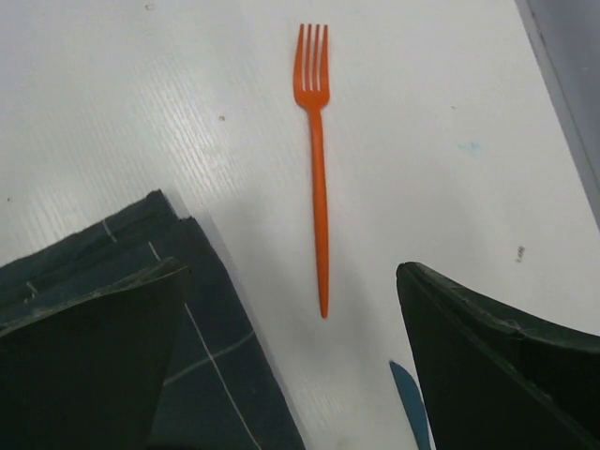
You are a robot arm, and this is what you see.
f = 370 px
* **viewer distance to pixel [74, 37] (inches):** 7.9
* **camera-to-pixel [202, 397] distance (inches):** 8.1
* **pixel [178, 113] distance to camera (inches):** 8.4
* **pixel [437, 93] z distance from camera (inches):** 9.7
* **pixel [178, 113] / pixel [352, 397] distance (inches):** 8.1
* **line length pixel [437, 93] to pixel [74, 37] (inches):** 8.7
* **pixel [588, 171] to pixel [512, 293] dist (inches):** 4.4
